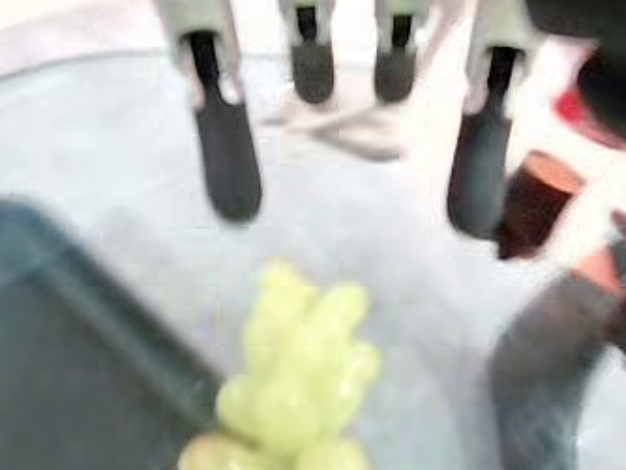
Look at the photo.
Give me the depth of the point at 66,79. Maybe 42.8 cm.
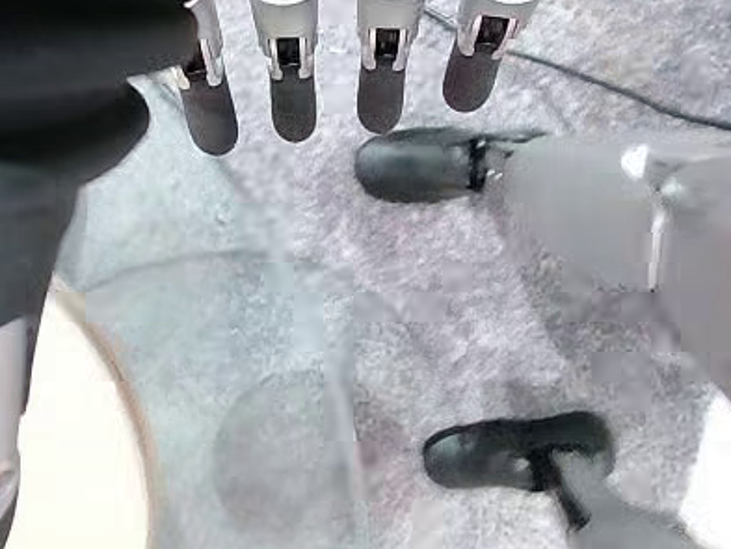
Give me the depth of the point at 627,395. Maybe 66.2 cm.
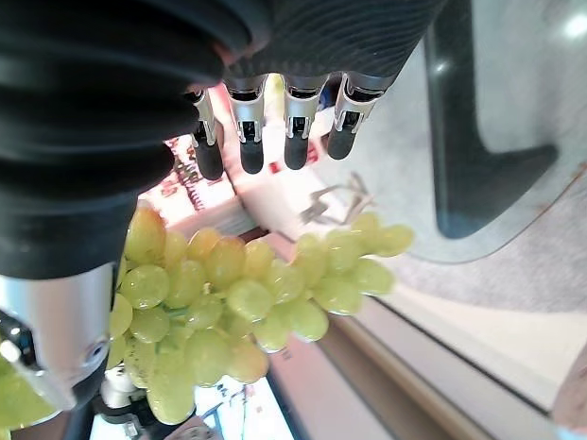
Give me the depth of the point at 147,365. Maybe 12.8 cm.
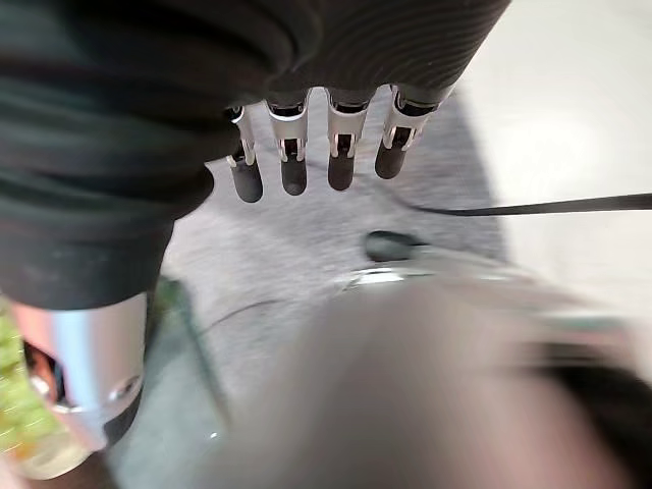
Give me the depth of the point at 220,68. Maybe 4.7 cm.
